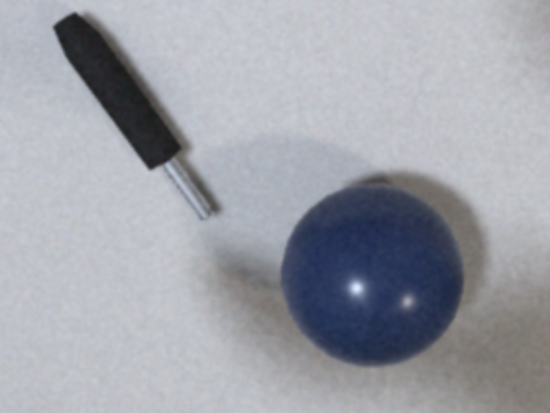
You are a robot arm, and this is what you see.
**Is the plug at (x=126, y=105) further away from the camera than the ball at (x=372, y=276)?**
Yes.

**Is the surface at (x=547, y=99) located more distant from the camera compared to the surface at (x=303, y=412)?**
No.

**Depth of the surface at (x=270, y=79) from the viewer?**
I'd estimate 18.0 cm.

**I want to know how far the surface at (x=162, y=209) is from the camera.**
19.6 cm, roughly.

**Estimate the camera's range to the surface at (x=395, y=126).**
I'd say 18.0 cm.

